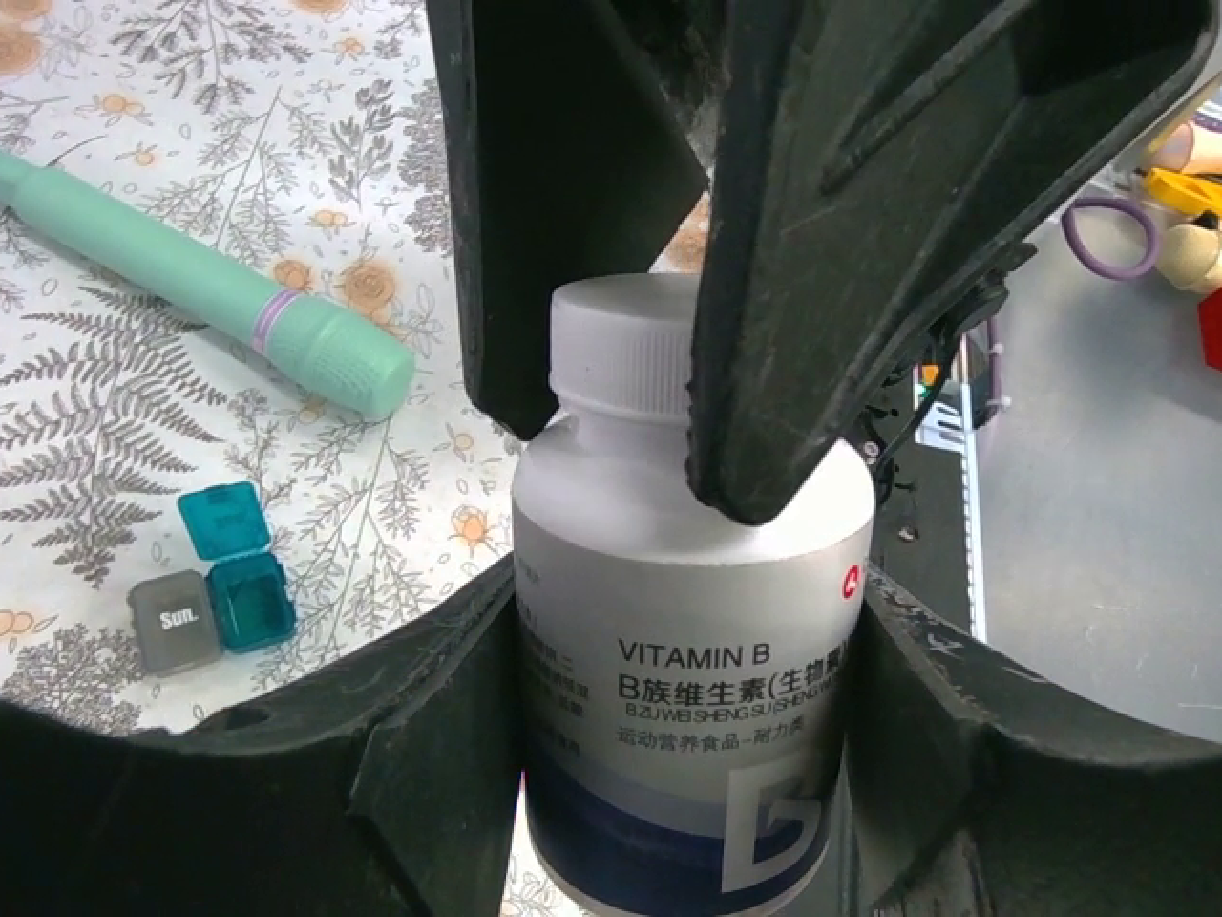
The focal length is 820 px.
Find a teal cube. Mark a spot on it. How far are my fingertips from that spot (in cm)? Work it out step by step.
Where the fingertips would meet: at (684, 571), depth ≈ 14.9 cm
Teal cube: at (235, 575), depth ≈ 34.9 cm
Ahead = object depth - fingertip depth = 34.9 - 14.9 = 20.0 cm
Right of the fingertips ≈ -19.5 cm
Down from the fingertips ≈ 2.8 cm
Straight-line distance = √(ahead² + right² + down²) = √(20.0² + (-19.5)² + 2.8²) = 28.1 cm
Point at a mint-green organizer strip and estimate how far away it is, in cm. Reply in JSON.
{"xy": [191, 287], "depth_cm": 39.5}
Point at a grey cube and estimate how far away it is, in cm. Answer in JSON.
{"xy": [174, 619], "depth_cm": 33.4}
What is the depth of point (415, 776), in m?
0.080
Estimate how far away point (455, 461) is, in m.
0.427
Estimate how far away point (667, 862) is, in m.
0.109
